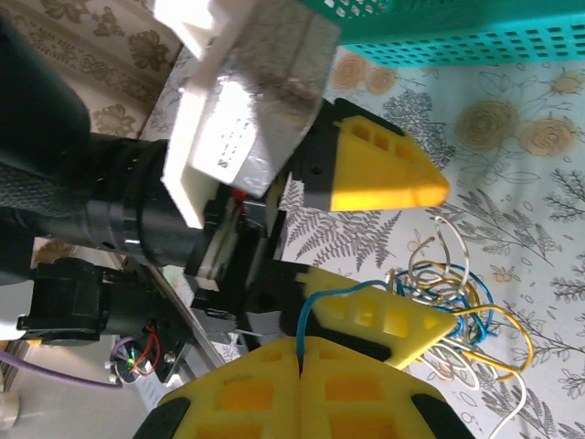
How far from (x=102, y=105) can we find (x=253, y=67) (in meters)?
0.649

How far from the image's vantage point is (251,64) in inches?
3.03

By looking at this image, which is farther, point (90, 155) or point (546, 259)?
point (546, 259)

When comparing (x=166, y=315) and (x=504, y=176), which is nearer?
(x=504, y=176)

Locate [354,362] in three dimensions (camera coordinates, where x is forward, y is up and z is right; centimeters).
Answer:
(7.5, -3.0, 1.2)

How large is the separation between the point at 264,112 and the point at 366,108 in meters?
0.274

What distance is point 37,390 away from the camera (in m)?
0.637

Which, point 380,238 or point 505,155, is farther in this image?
point 380,238

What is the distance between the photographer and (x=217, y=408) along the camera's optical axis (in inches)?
2.40

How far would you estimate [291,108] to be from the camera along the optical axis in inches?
3.09

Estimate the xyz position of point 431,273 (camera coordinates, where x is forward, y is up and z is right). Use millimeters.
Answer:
(261, -40, 100)

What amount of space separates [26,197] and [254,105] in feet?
0.333

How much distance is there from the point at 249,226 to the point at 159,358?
1.165 ft

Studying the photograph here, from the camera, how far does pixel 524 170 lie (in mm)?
241

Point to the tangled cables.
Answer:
(443, 288)

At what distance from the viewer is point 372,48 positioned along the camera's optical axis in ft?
0.900

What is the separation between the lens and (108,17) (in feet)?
1.844

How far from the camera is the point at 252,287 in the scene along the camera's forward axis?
0.118 metres
